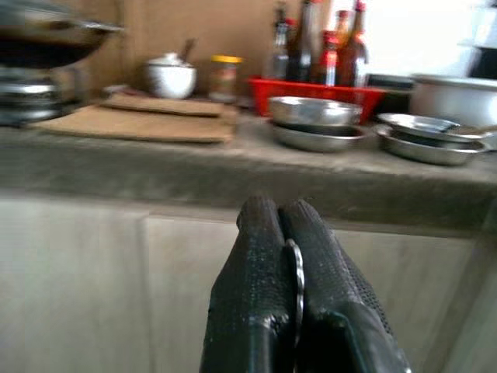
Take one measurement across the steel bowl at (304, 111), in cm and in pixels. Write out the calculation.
Real span: about 13.5 cm
Edges: (269, 111), (361, 111)
Span in the image = 361 - 269 = 92 px
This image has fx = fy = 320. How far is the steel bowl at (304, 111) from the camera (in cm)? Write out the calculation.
Depth = focal length * real span / span in the image = 320 * 13.5 / 92 = 47.0 cm
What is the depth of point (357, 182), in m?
0.385
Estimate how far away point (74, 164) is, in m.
0.398
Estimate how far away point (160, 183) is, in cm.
40.1
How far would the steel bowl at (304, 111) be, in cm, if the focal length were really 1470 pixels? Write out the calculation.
Depth = focal length * real span / span in the image = 1470 * 13.5 / 92 = 215.7 cm
